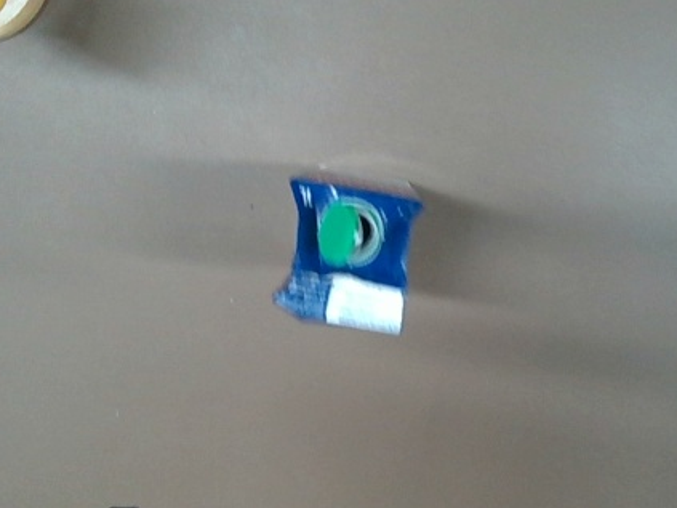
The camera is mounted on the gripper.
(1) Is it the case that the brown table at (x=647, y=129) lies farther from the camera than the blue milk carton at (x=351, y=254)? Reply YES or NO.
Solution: YES
